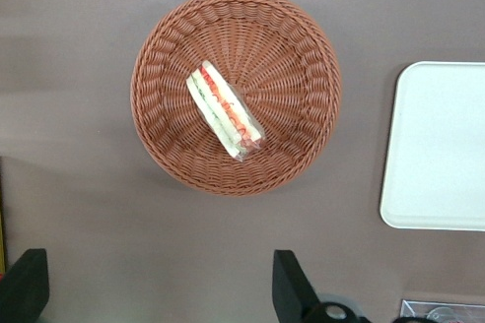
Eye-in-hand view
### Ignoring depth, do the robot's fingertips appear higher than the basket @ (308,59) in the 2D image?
no

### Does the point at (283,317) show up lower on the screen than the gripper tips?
yes

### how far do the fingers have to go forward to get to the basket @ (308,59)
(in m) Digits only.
0.400

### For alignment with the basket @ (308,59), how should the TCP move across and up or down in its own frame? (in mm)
right by 180; up by 92

